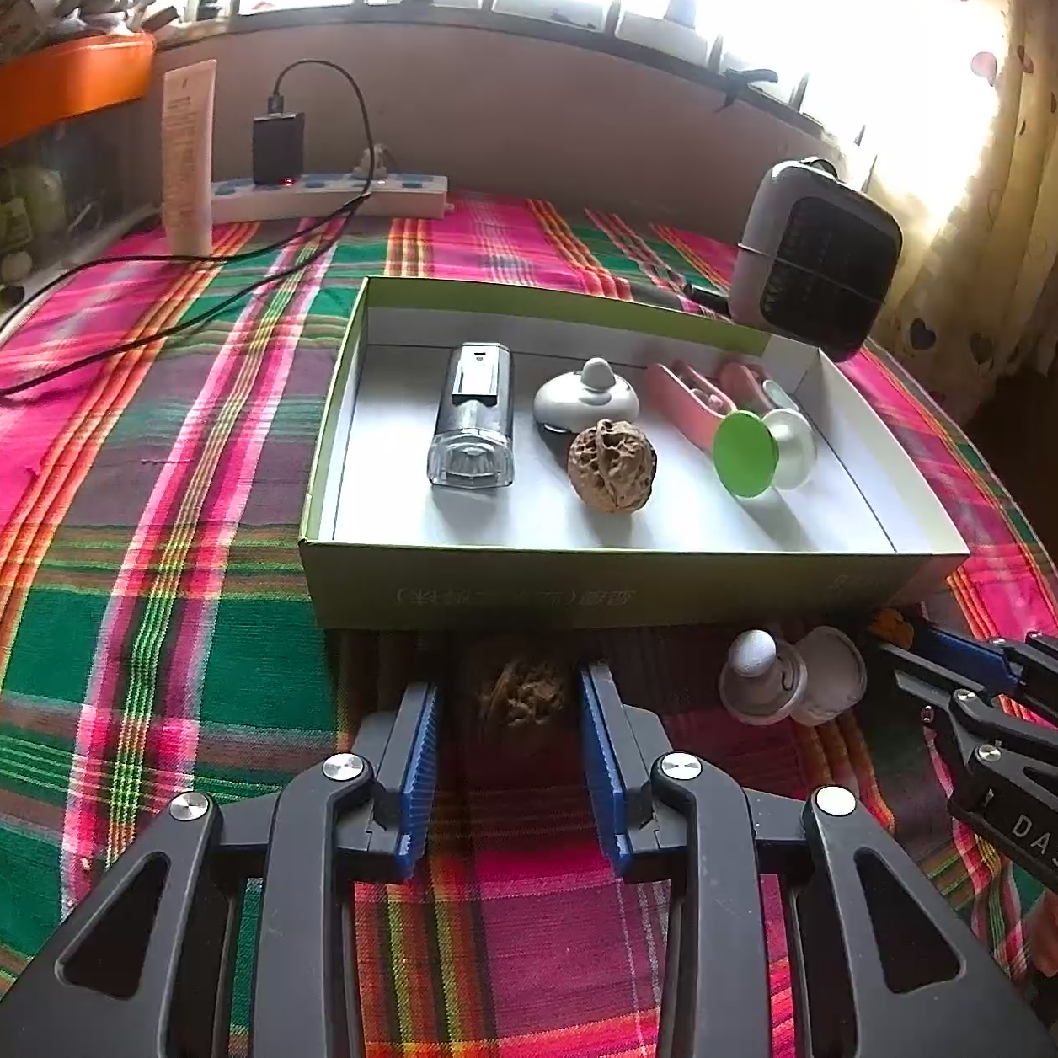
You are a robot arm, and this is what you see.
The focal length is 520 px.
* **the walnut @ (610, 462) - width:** 3 cm
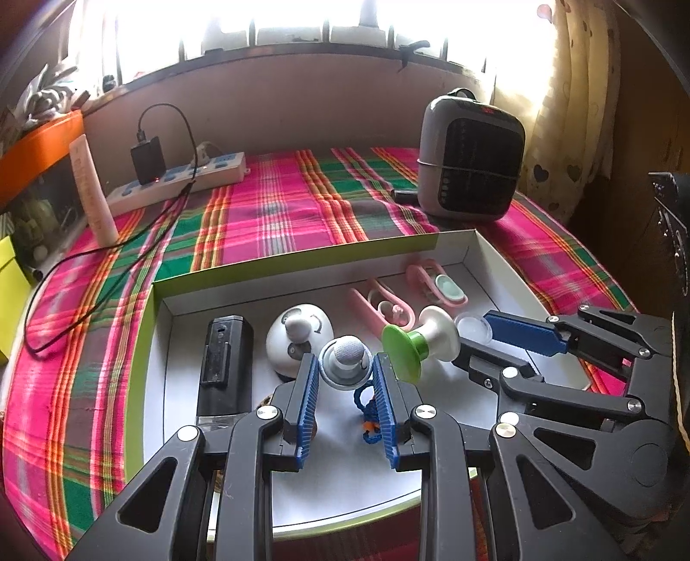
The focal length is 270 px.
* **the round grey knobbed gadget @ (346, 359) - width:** 2 cm
